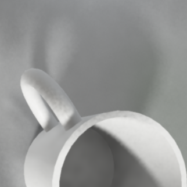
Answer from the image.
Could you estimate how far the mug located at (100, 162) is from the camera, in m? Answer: about 0.240 metres
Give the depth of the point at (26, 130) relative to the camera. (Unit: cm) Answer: about 23.0 centimetres
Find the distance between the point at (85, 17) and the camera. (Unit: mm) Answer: about 255 millimetres
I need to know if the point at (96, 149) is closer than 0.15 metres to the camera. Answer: no
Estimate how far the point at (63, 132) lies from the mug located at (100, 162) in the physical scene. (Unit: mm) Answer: about 82 millimetres
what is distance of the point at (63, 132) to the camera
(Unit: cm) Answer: about 16.7 centimetres
